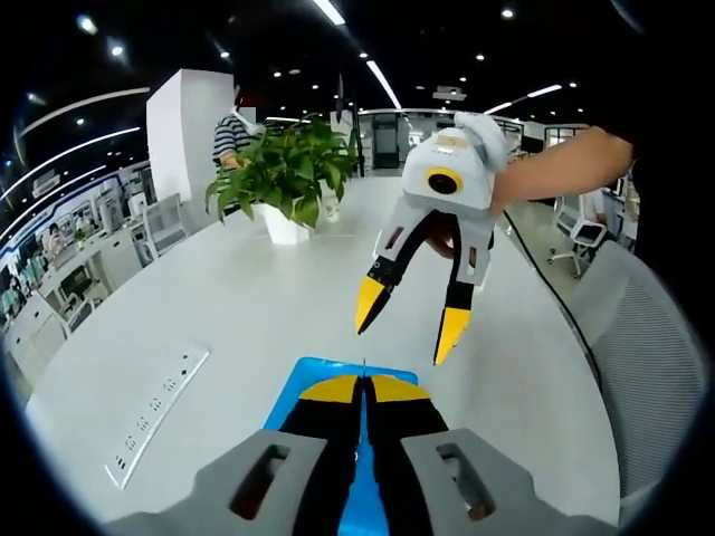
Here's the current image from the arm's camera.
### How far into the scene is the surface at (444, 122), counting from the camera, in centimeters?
494.4

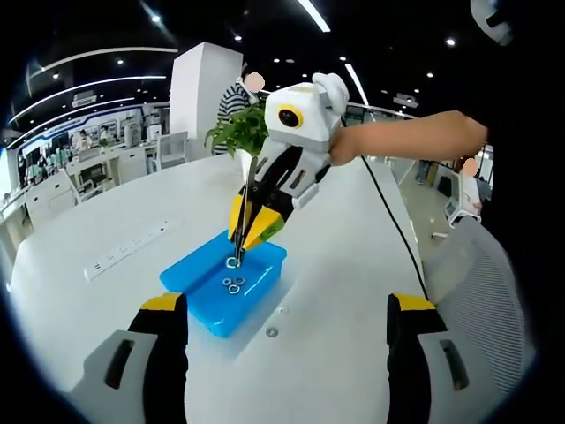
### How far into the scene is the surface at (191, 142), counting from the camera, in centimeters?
257.0

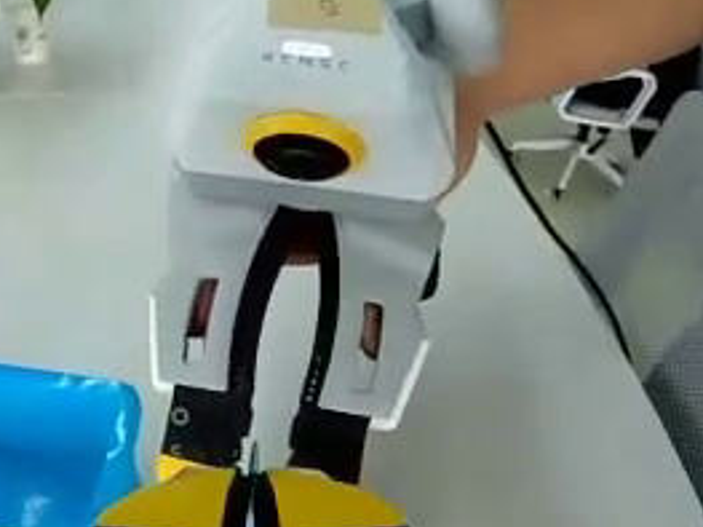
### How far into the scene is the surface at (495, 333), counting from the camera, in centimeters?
33.6

